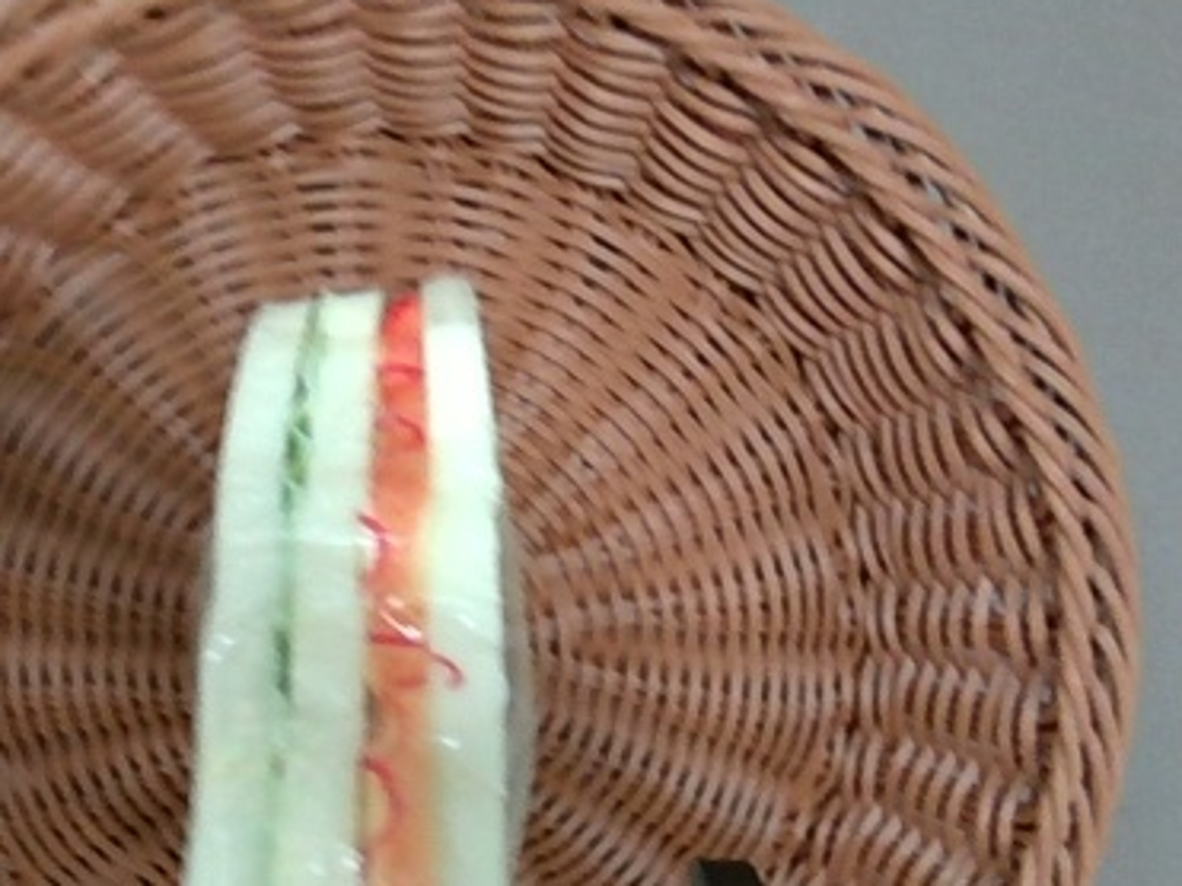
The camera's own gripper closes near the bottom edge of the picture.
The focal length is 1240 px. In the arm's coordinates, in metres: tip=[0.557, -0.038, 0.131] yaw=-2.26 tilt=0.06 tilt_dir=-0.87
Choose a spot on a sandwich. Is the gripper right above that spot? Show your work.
Sandwich: at (348, 753)
Going straight down, the gripper lands at: (339, 840)
Error right in the image: about 0.001 m
Error up in the image: about 0.011 m
Image right, in the arm's axes = (cos(yaw), sin(yaw)) = (cos(-2.26), sin(-2.26)) = (-0.636, -0.772)
Image up, in the arm's axes = (-sin(yaw), cos(yaw)) = (0.772, -0.636)
Move = error right * image right + error up * image up = 0.001 * (-0.636, -0.772) + 0.011 * (0.772, -0.636) = (0.008, -0.008) m
New position = tip + move = (0.557, -0.038) + (0.008, -0.008) = (0.565, -0.046) m
Distance to move = sqrt(0.008^2 + (-0.008)^2) = 0.011 m
Lined up (within 0.02 m)? 0.011 < 0.02, so yes
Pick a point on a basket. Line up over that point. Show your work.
Basket: at (801, 466)
Going straight down, the gripper lands at: (339, 840)
Error right in the image: about 0.099 m
Error up in the image: about 0.042 m
Image right, in the arm's axes = (cos(yaw), sin(yaw)) = (cos(-2.26), sin(-2.26)) = (-0.636, -0.772)
Image up, in the arm's axes = (-sin(yaw), cos(yaw)) = (0.772, -0.636)
Move = error right * image right + error up * image up = 0.099 * (-0.636, -0.772) + 0.042 * (0.772, -0.636) = (-0.031, -0.103) m
New position = tip + move = (0.557, -0.038) + (-0.031, -0.103) = (0.526, -0.141) m
Distance to move = sqrt((-0.031)^2 + (-0.103)^2) = 0.108 m
Lined up before moving (within 0.02 m)? 0.108 >= 0.02, so no
